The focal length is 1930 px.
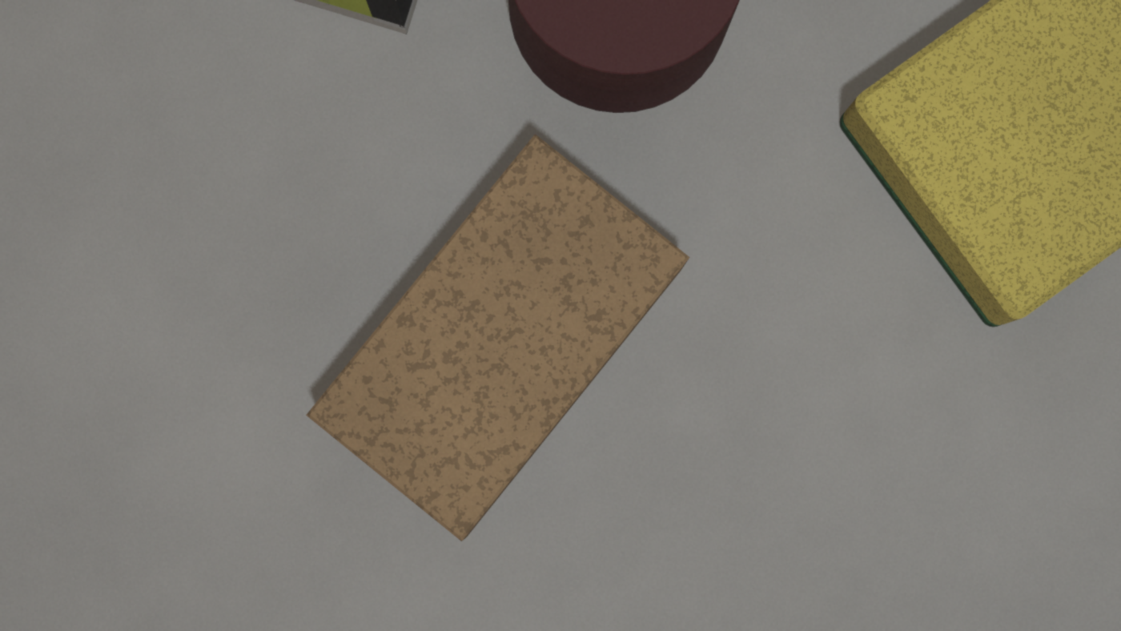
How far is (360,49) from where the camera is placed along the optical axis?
535mm

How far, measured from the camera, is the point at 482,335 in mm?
493

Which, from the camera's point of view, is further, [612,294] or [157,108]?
[157,108]

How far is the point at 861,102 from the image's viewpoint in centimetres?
50.5

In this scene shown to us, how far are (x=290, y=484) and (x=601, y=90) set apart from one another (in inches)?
5.35

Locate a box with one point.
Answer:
(498, 337)

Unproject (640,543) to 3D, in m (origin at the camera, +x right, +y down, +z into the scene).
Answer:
(0.022, 0.062, 0.525)

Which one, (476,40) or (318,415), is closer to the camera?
(318,415)

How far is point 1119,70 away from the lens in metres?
0.506

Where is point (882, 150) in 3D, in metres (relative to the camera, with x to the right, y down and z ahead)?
(0.085, -0.043, 0.508)

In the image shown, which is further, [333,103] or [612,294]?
[333,103]

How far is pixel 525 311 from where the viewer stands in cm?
49.3

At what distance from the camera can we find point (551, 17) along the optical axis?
0.483 metres

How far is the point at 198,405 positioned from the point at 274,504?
1.34 inches

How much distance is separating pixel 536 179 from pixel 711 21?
6.0 centimetres

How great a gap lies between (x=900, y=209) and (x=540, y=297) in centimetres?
10.8

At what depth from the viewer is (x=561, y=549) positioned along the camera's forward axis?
52.4 cm

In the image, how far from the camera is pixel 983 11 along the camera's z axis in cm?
50.7
